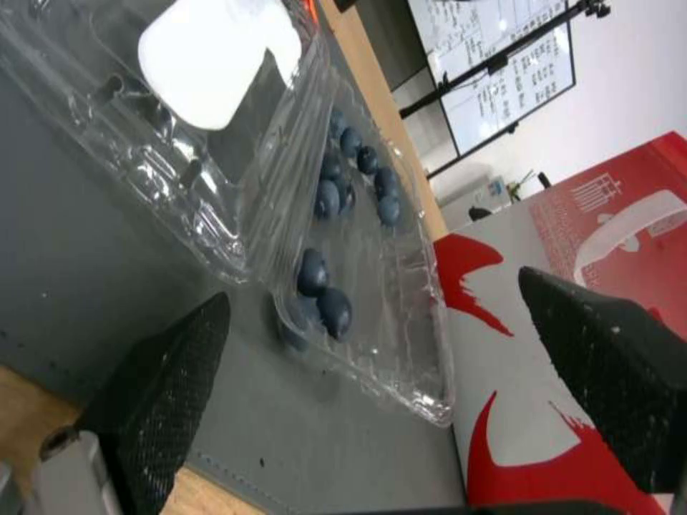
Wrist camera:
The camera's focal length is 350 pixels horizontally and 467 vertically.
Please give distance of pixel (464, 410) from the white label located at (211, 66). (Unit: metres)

Just about 0.349 metres.

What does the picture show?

A gripper's dark fingers are over an open clear plastic container holding some blueberries, with a red and white item beside it and a whiteboard in the background.

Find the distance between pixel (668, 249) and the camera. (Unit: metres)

Close to 0.305 metres.

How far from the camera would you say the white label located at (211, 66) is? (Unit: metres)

Around 0.135 metres.

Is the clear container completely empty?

No, there are blueberries in it.

